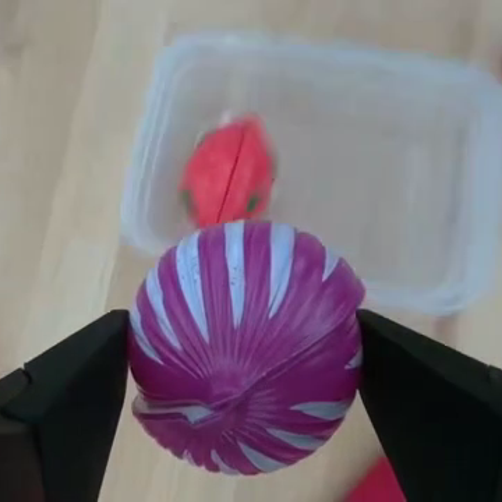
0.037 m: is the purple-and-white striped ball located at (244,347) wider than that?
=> Yes
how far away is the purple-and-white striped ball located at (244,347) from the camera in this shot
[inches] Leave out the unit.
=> 3.4
